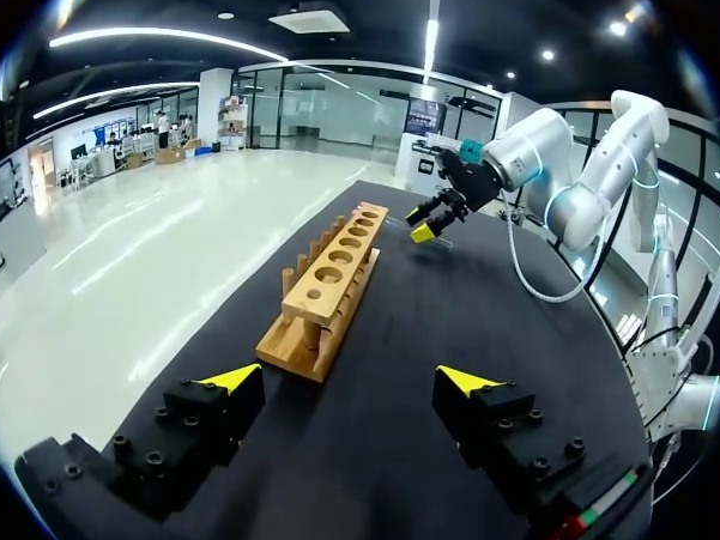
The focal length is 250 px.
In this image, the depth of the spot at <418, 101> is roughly 14.7 feet.
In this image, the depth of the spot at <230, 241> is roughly 6.6 feet.
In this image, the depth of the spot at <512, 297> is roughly 1.2 feet.
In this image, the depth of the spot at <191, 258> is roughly 5.7 feet.
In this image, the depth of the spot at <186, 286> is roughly 4.8 feet.
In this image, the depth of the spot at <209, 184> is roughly 10.8 feet.
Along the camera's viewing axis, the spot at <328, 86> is 15.8 feet out.
